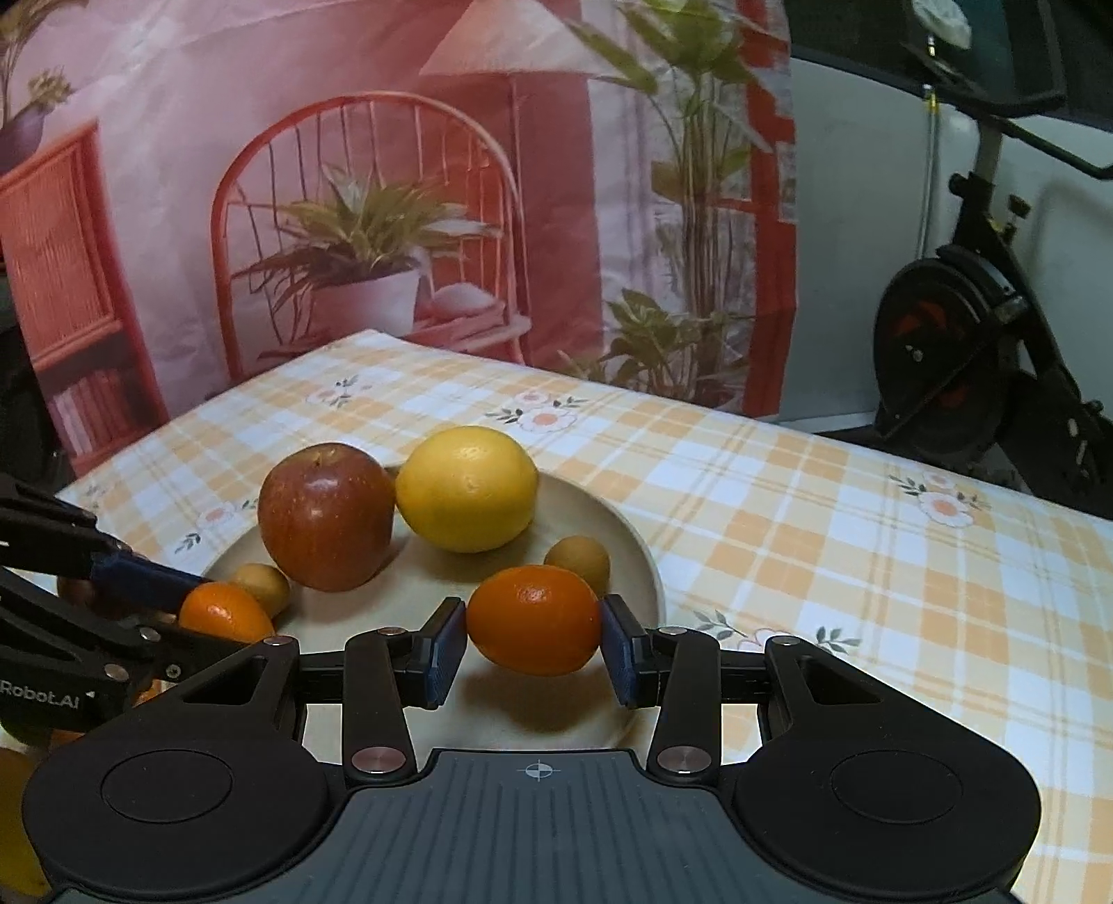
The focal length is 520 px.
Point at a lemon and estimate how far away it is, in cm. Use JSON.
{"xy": [465, 487], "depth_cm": 20.6}
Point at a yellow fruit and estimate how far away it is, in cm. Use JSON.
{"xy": [585, 557], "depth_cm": 19.5}
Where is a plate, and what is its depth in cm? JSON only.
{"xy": [496, 707], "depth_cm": 16.7}
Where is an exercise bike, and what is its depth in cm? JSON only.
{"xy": [960, 312], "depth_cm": 76.3}
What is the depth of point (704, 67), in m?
0.556
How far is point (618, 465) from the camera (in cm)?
29.8
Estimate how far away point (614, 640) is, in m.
0.115
